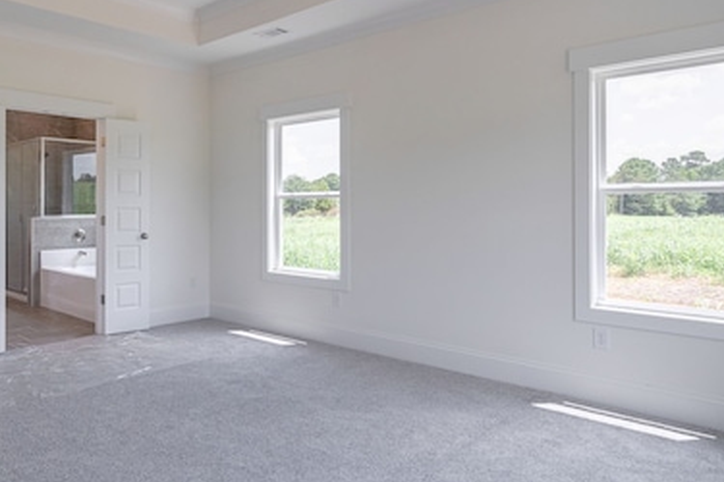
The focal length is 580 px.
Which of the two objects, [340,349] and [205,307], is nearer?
[340,349]

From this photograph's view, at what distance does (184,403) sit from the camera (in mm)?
3434

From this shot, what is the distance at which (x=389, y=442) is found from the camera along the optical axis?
3.08 metres

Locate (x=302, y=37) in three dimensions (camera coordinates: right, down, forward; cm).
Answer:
(-53, -179, 494)

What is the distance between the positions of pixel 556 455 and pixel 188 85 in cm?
463

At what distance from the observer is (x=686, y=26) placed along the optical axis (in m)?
3.48

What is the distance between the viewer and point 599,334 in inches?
152

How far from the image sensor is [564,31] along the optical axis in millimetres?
3839

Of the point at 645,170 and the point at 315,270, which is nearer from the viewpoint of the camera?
the point at 645,170

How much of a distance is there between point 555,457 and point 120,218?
13.0ft

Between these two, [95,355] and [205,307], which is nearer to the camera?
[95,355]

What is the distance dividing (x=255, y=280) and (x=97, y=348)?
64.6 inches

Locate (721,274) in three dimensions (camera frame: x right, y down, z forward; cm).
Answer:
(194, 17, 360)

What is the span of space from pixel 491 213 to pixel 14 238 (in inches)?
238

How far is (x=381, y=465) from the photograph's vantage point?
2.80 m

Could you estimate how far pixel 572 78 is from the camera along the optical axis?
3.83 meters

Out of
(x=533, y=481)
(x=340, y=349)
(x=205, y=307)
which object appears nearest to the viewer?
(x=533, y=481)

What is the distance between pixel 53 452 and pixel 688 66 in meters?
4.01

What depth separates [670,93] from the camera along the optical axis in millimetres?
3670

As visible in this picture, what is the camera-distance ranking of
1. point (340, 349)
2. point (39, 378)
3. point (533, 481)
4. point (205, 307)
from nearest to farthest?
point (533, 481)
point (39, 378)
point (340, 349)
point (205, 307)

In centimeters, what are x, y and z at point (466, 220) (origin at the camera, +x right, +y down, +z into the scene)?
(72, -16, 432)

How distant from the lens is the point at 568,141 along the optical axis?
387cm

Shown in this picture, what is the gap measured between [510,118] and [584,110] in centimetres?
46
